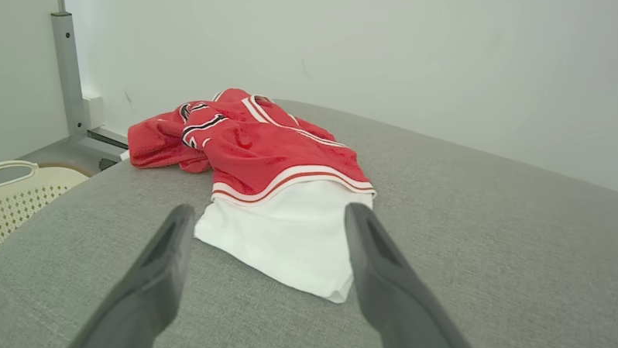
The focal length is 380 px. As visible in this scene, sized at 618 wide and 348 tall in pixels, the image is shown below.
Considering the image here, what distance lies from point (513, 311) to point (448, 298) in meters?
0.044

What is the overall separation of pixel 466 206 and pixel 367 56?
0.437 meters

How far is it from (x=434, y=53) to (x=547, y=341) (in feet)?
1.800

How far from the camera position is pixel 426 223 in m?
0.334

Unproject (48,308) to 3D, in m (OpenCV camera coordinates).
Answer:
(-0.184, 0.094, 0.238)

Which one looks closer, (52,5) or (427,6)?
(427,6)

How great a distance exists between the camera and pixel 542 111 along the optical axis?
67.1 centimetres

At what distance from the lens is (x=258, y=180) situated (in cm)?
31.7

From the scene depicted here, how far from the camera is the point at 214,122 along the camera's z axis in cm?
35.1

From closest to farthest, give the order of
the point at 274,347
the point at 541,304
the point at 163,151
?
the point at 274,347, the point at 541,304, the point at 163,151

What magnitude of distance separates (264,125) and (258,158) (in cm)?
6.7

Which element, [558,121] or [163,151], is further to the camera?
[558,121]

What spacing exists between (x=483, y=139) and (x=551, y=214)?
352 millimetres

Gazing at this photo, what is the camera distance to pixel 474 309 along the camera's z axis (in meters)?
0.263

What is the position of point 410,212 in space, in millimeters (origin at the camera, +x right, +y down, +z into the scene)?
(89, 35, 345)

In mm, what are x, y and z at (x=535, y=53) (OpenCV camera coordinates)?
(358, -190, 648)

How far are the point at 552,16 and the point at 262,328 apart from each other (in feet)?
2.141

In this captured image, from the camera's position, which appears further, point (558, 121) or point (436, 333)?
point (558, 121)

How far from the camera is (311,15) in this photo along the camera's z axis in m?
0.733

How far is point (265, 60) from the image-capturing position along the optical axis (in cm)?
79.3

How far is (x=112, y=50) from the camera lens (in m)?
0.908

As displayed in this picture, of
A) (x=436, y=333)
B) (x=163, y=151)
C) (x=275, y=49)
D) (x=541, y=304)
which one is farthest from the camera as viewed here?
(x=275, y=49)

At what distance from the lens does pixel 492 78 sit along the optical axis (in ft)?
2.223
